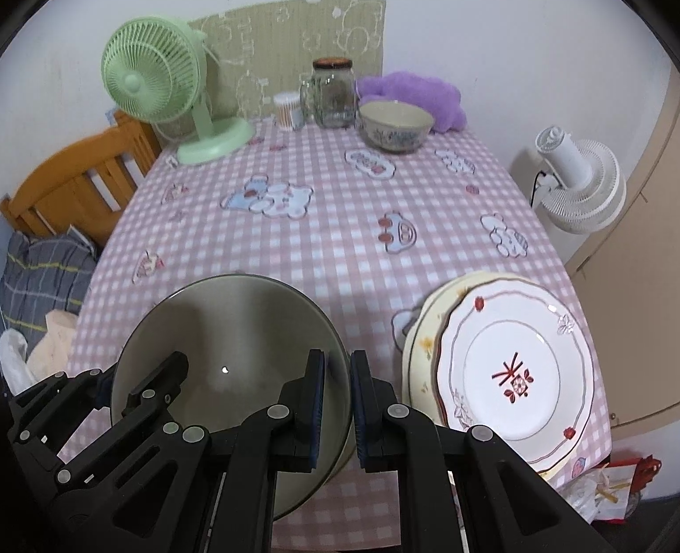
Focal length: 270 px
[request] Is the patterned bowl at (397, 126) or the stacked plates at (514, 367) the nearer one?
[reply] stacked plates
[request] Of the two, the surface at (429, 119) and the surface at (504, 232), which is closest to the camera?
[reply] surface at (504, 232)
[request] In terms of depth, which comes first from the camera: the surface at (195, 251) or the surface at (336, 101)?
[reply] surface at (195, 251)
